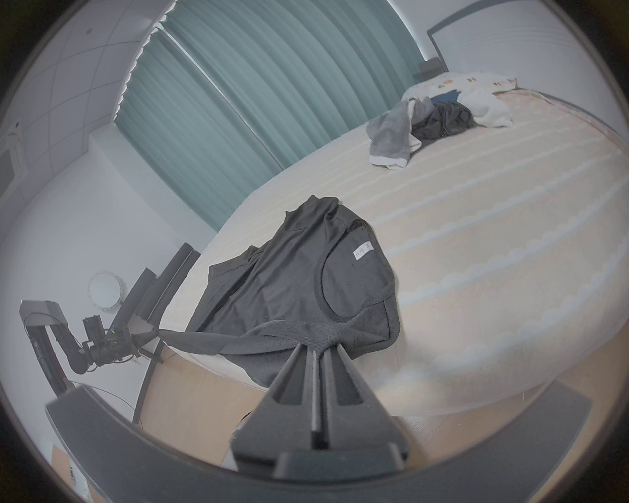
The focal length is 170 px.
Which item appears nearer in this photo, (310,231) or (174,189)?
(310,231)

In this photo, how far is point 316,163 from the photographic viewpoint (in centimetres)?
86.5

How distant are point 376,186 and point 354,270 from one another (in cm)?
23.4

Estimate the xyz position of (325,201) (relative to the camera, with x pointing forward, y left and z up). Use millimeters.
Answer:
(411, -26, 123)

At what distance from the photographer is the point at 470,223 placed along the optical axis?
174 millimetres

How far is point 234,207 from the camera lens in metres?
2.17

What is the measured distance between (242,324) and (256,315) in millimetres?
41

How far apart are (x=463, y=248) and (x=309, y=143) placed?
65.56 inches

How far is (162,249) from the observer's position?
1.85 meters

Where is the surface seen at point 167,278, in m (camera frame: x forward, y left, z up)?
(1.761, 1.912, -0.344)

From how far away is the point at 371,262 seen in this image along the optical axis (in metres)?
0.23

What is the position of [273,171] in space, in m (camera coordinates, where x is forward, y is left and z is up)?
(1.723, 0.452, 0.872)

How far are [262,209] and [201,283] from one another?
1.501 ft

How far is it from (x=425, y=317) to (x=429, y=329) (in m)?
0.01

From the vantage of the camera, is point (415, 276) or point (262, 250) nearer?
point (415, 276)

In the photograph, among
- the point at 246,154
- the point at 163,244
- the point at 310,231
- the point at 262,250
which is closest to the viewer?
the point at 310,231

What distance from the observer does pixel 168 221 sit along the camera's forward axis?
1.91m

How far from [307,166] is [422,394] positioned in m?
1.06

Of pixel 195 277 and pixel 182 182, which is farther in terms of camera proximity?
pixel 182 182

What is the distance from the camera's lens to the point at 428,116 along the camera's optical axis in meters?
0.33

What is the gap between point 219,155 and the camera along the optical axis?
1.62 m

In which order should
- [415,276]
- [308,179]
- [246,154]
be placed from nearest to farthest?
1. [415,276]
2. [308,179]
3. [246,154]

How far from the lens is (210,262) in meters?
0.76
